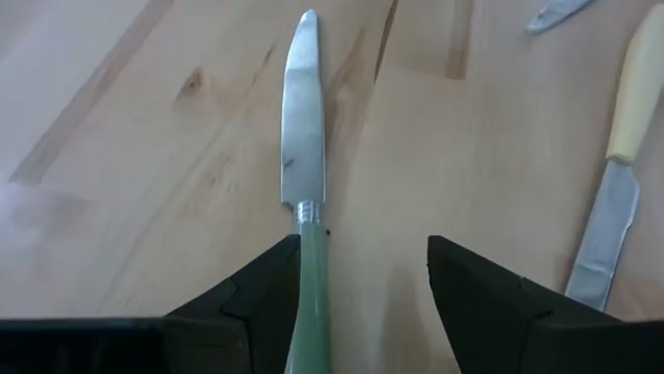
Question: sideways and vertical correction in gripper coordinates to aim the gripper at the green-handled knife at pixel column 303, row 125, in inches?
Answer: 1.0 in to the left and 1.2 in up

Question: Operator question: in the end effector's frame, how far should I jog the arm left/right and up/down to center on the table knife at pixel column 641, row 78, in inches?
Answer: 5.6 in to the right and 2.0 in up

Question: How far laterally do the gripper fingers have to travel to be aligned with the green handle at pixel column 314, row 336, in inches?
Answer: 0.7 in to the left

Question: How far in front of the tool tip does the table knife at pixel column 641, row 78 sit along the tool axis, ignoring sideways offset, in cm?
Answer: 8.0 cm

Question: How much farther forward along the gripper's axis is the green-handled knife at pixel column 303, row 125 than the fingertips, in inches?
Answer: 2.1 in

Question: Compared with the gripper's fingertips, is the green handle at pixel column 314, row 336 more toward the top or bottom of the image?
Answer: bottom

